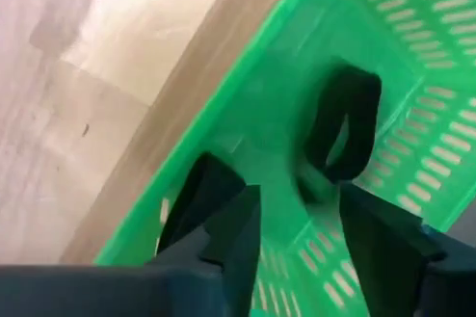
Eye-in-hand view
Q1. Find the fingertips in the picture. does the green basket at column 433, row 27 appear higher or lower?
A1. In the picture, the green basket at column 433, row 27 appears higher than the fingertips.

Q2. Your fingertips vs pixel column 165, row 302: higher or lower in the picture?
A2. In the picture, the fingertips appear higher than pixel column 165, row 302.

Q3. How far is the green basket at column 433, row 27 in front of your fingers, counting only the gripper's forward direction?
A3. 2.2 inches along the approach axis.

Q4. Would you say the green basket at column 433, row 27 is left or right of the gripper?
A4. Easy: right.

